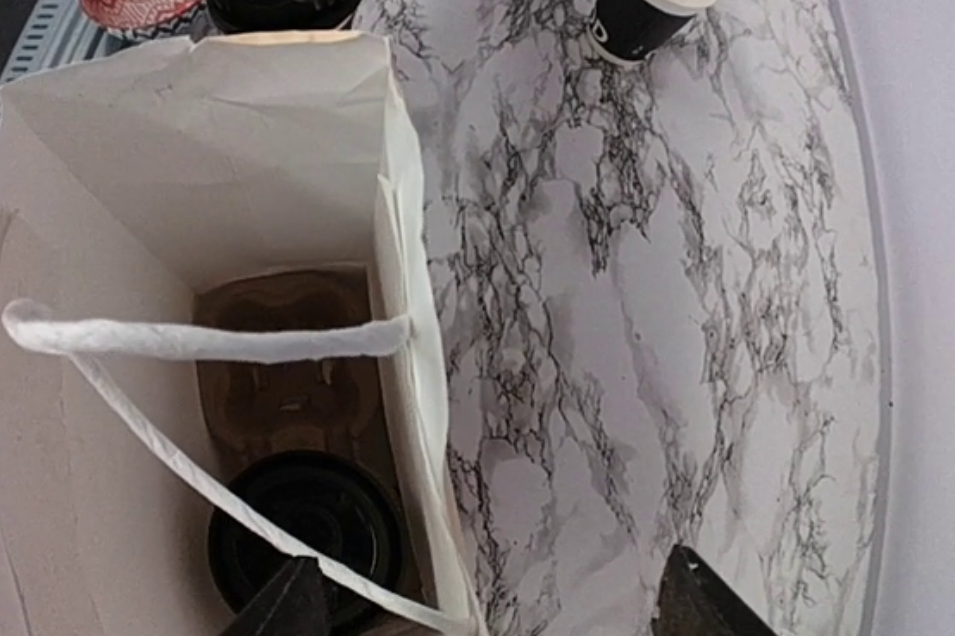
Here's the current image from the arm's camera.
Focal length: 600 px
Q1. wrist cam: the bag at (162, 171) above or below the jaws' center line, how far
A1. Approximately 44 millimetres up.

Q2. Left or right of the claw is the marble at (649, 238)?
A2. The answer is right.

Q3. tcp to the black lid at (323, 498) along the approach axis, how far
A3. About 120 millimetres, forward only.

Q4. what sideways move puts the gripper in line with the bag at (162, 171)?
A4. 113 millimetres left, more or less.

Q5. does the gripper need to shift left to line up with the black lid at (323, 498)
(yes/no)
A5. Yes

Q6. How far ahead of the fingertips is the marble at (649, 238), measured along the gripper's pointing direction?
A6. Close to 364 millimetres.

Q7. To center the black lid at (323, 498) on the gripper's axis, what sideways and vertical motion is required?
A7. It's 74 millimetres left and 106 millimetres down in the gripper's frame.

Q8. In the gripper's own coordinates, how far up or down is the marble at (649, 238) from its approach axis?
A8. The up/down offset of the marble at (649, 238) from the tool axis, in the gripper frame, is 77 millimetres down.

